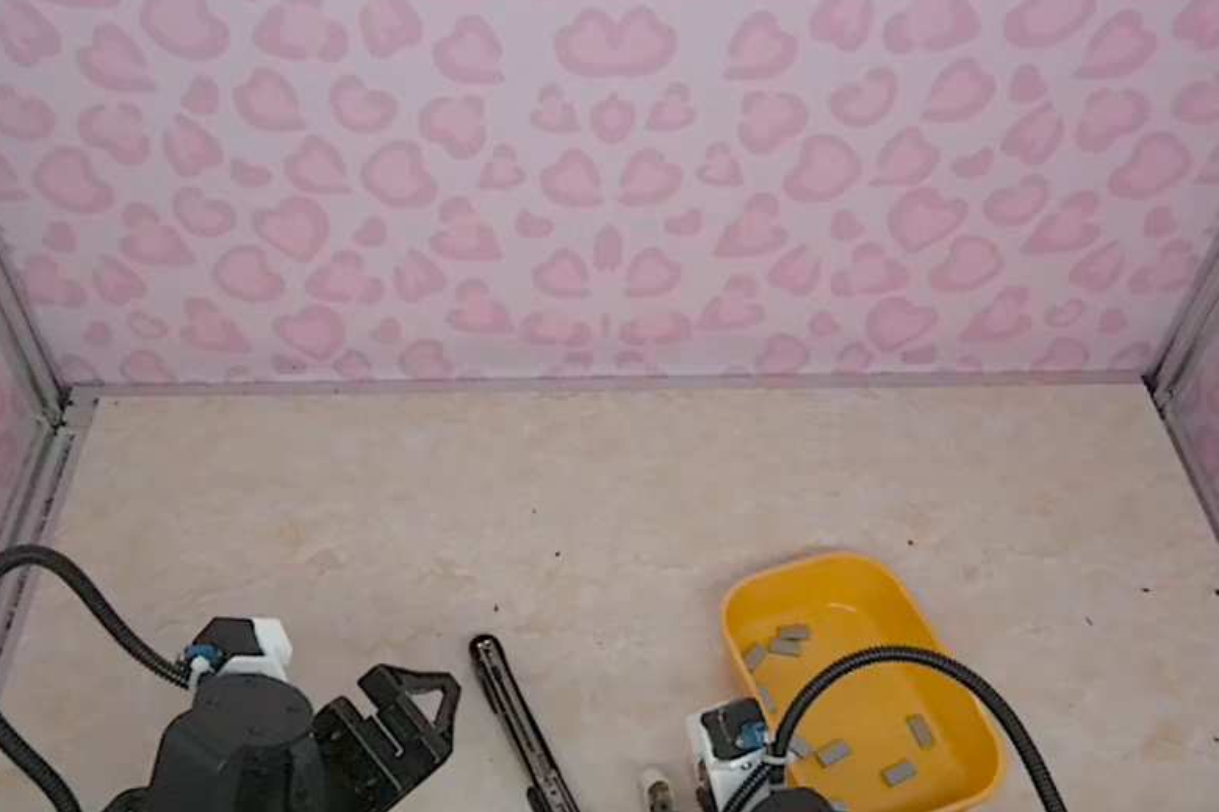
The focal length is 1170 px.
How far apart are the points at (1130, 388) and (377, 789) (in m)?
0.974
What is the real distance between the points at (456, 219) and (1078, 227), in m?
0.600
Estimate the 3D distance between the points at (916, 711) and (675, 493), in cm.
30.8
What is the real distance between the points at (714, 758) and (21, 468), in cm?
84.5
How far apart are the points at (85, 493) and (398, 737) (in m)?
0.649
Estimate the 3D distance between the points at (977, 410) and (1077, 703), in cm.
34.8
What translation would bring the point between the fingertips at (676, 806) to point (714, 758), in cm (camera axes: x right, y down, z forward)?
1.3, -5.8, -9.9
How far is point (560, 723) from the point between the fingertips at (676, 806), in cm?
17.5
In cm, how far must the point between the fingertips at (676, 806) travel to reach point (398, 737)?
26.6
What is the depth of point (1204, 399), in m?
1.227
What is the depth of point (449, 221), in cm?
111.6
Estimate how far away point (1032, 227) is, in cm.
112.9
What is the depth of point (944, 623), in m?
1.054
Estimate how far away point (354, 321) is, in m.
1.204
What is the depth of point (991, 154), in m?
1.068
